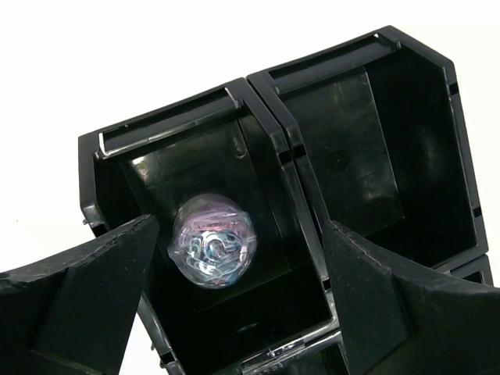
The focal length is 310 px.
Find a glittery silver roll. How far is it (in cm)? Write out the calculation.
Position in the image: (213, 240)
Endpoints: (187, 278), (236, 204)
Size in the image = √((236 − 187)² + (278 − 204)²) = 89 px
True size ≈ 6.0 cm
Depth = focal length × true size ÷ size in the image = 310 × 6.0 ÷ 89 = 20.9 cm
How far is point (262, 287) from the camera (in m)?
0.268
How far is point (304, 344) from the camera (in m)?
0.204
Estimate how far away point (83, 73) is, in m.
0.221
